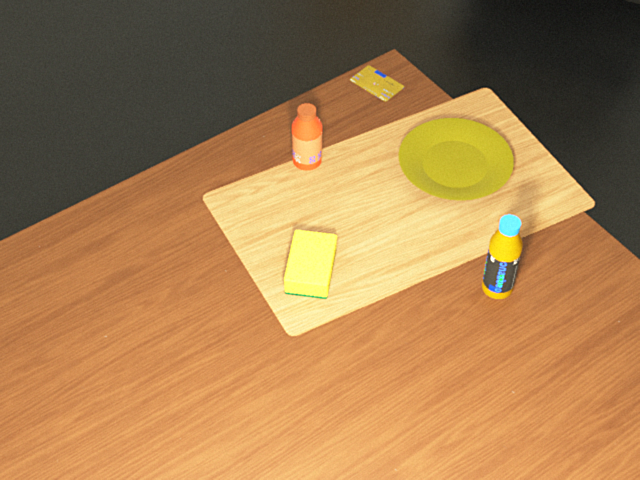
What is the depth value of the sponge at <310, 264> (meters)? About 1.7 m
I'd like the distance from the camera to the bottle at <503, 258>. [meters] About 1.6 m
what is distance between the card at <377, 83> and the bottle at <503, 258>
[meters] About 0.5 m
Which is nearer in depth, the spot at <193, 176> or the spot at <35, 60>? The spot at <193, 176>
